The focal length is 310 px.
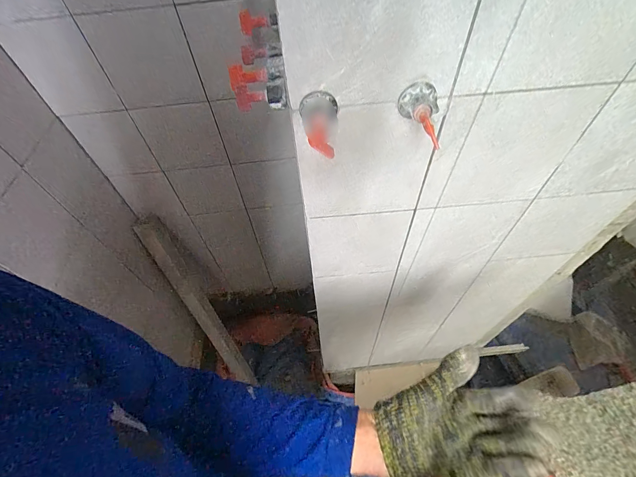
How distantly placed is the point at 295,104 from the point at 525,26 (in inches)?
7.08

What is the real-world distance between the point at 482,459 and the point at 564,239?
0.336 m

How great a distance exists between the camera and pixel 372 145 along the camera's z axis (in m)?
0.306

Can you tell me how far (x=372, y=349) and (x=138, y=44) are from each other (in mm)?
796

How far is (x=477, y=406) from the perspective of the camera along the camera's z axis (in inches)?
14.05

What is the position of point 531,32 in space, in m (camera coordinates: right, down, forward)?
(0.158, -0.152, 0.230)

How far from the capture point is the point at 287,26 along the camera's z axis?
0.214 m

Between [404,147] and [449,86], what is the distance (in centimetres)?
6.7

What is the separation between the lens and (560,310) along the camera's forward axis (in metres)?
1.339

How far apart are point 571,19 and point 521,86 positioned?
5.1 centimetres

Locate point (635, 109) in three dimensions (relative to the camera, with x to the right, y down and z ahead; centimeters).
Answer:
(29.7, -12.1, 29.1)

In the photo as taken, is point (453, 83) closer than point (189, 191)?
Yes

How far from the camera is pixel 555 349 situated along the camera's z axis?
4.402ft

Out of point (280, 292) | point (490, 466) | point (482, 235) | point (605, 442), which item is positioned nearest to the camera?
point (490, 466)

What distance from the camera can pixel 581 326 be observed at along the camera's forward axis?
1291mm

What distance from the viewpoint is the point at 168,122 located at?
581 mm

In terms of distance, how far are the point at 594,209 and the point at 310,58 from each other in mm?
423

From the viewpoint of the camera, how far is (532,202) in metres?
0.394

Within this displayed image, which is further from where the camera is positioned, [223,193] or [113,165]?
[223,193]

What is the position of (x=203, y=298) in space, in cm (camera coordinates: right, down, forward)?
(-37.9, 19.9, 103.4)

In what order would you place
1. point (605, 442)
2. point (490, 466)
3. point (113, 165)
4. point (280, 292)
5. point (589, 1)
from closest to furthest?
point (589, 1) < point (490, 466) < point (113, 165) < point (605, 442) < point (280, 292)

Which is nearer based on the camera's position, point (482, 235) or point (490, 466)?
point (490, 466)

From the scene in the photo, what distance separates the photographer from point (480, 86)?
26.2 centimetres
